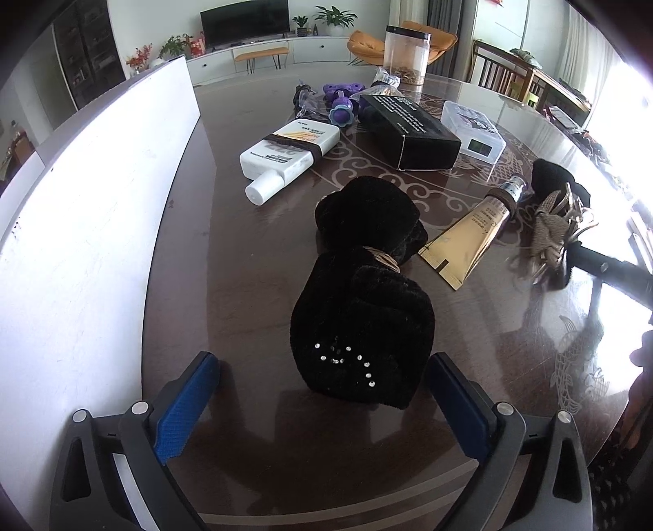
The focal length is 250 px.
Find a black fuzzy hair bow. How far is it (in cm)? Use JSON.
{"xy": [363, 311], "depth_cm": 8.7}
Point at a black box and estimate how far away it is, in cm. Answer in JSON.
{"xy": [408, 131], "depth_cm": 15.6}
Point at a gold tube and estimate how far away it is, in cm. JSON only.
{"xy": [469, 233], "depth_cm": 13.7}
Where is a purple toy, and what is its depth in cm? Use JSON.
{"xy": [343, 102], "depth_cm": 21.3}
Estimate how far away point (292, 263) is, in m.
0.140
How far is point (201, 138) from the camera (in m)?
0.225
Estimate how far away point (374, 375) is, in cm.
8.3
